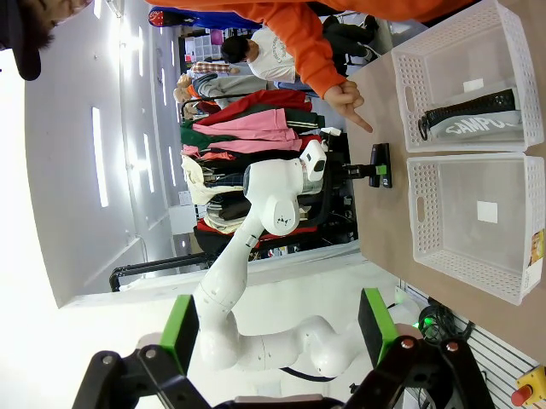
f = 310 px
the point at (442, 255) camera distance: 57.0 centimeters
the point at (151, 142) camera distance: 515.5 centimeters
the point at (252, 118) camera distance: 177.4 centimeters
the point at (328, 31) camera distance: 171.0 centimeters
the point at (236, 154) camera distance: 183.8 centimeters
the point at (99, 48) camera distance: 292.5 centimeters
